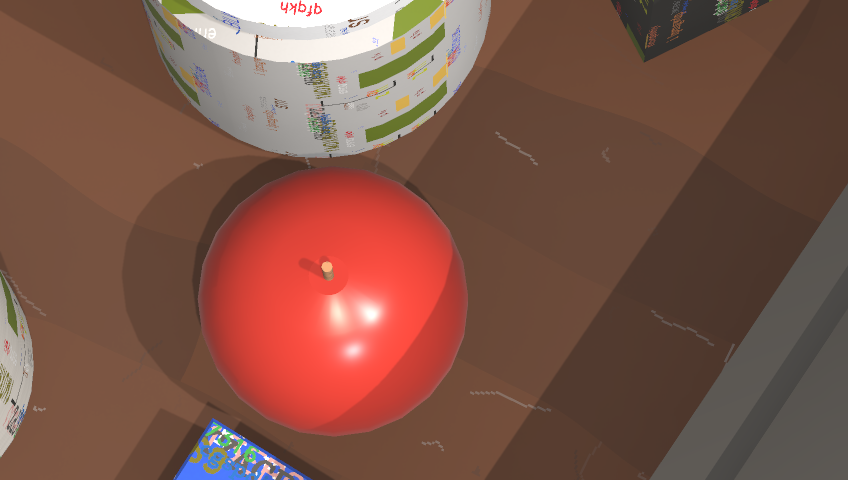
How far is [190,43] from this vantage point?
895mm

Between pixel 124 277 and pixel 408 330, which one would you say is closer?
pixel 408 330

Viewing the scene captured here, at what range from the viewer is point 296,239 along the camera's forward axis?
910 millimetres

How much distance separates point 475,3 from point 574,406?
4.29 inches

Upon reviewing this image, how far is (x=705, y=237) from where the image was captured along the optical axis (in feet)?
3.18

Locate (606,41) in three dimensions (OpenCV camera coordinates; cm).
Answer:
(4.7, -5.1, 98.0)

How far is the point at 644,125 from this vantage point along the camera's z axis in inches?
38.40

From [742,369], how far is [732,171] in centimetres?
18.9

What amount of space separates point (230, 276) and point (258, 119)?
0.04 m

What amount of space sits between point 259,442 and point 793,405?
0.439 feet

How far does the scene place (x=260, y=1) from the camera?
0.86 metres

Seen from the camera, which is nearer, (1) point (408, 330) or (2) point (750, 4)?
(1) point (408, 330)

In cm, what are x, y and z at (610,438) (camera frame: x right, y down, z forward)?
(4.7, 5.0, 95.8)

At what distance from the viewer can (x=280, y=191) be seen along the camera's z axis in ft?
3.02

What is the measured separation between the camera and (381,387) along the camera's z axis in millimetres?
913

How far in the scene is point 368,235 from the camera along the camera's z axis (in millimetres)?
910

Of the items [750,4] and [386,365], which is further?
[750,4]

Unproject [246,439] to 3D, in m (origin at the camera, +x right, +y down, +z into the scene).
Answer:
(-0.043, 0.049, 0.932)

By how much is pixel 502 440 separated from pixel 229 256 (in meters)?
0.09

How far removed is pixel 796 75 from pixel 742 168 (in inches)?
1.11

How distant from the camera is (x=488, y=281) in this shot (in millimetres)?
967
